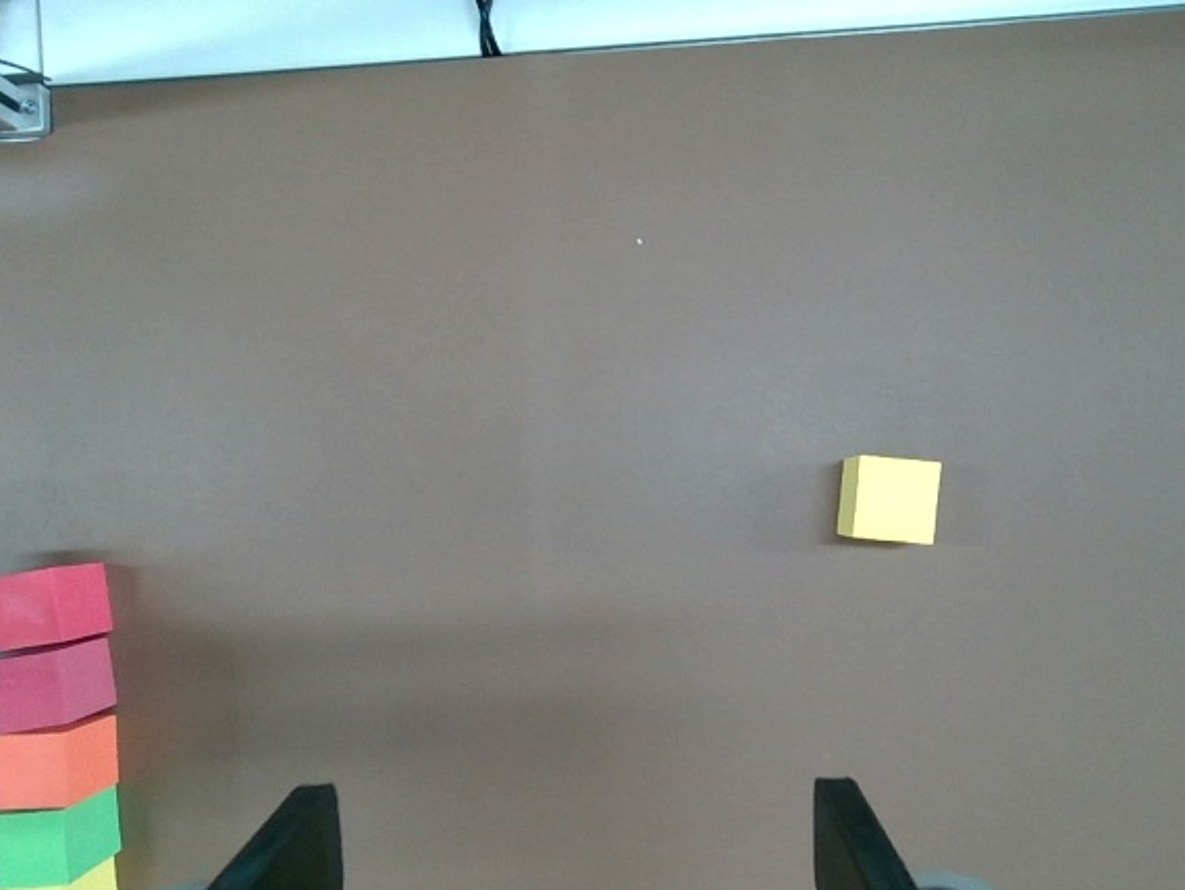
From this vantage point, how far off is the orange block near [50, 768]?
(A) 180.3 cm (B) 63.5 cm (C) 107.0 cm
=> B
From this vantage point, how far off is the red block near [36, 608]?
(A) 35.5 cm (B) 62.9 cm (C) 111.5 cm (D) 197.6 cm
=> B
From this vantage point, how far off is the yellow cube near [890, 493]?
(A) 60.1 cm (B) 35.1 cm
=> A
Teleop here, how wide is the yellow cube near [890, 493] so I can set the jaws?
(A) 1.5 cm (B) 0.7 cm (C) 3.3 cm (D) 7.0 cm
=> D
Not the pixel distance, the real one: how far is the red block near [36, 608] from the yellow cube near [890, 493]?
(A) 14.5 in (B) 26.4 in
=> B
